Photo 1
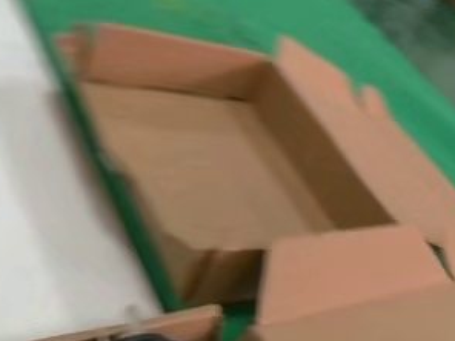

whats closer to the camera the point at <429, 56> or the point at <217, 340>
the point at <217, 340>
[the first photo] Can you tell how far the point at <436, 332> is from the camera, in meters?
0.372 metres
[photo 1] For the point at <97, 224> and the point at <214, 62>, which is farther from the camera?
the point at <214, 62>
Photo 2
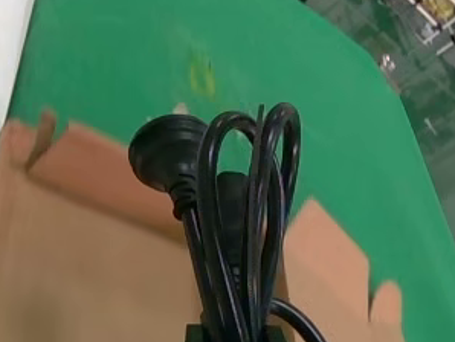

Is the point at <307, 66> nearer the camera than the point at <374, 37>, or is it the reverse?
the point at <307, 66>
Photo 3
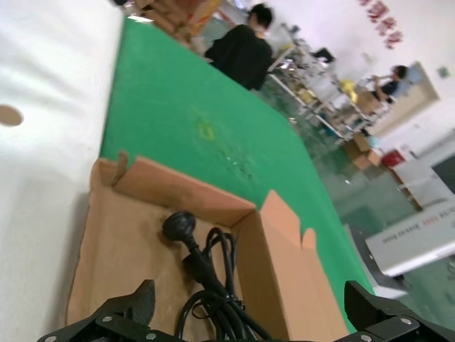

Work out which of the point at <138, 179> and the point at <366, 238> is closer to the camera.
the point at <138, 179>
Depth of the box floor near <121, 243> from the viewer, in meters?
0.264 metres
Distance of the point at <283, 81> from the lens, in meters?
4.585 metres
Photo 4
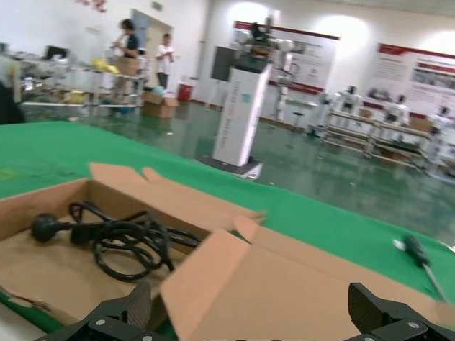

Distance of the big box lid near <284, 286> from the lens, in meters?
0.316 metres
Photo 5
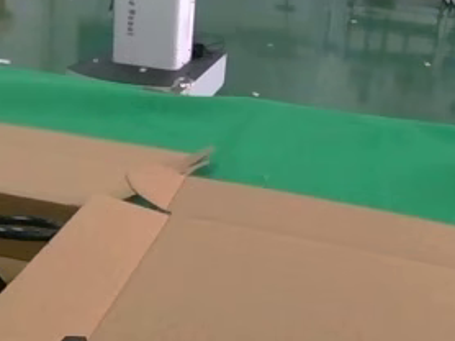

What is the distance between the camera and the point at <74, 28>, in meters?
4.173 metres
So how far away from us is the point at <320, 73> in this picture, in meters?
3.706 metres
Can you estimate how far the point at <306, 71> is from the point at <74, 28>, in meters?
1.572 metres
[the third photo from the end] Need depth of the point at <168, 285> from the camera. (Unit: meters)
0.273 metres
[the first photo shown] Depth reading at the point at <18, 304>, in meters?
0.347 metres
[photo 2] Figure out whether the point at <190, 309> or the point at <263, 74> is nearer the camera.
the point at <190, 309>
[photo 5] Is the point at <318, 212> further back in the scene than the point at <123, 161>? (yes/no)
no
